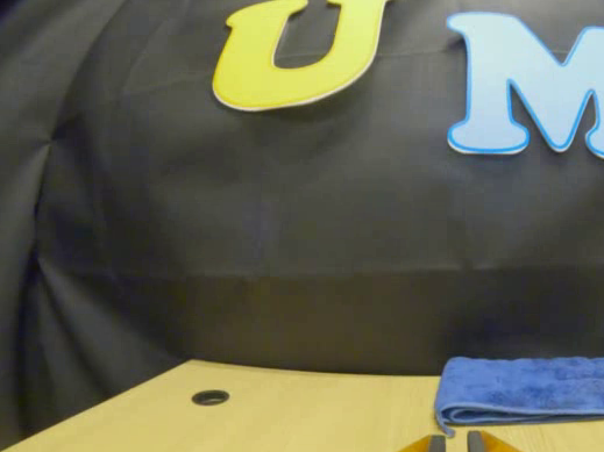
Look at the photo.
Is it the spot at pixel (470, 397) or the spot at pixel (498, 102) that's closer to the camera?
the spot at pixel (470, 397)
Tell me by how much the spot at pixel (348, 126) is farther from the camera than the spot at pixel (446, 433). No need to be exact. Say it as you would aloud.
two hundred fifty-five millimetres
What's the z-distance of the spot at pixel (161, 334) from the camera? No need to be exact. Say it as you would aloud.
seven hundred eight millimetres
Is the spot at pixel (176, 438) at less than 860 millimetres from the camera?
yep
